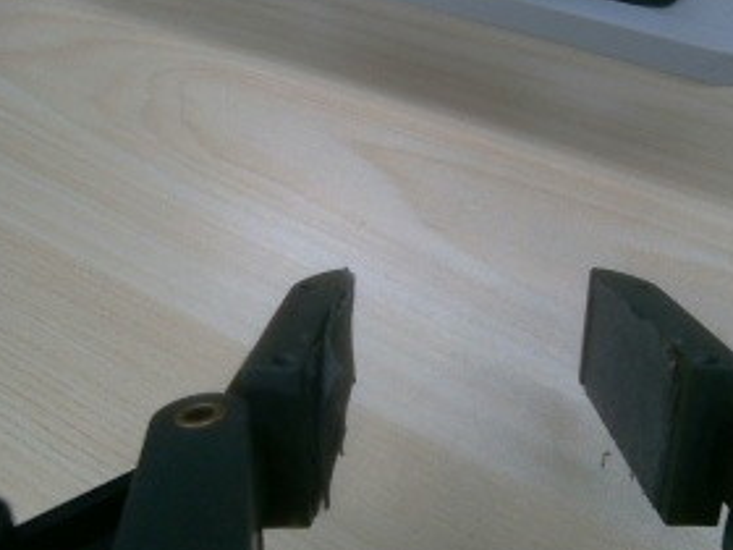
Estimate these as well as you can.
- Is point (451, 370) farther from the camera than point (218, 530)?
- Yes.
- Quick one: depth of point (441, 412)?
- Approx. 5.5 in.
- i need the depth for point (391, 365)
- Approx. 5.8 in.
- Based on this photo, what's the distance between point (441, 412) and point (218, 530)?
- Approx. 3.7 in.
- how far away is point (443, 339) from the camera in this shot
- Approx. 5.8 in.
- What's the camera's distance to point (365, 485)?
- Approx. 5.4 in.
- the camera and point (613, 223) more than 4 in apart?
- Yes.
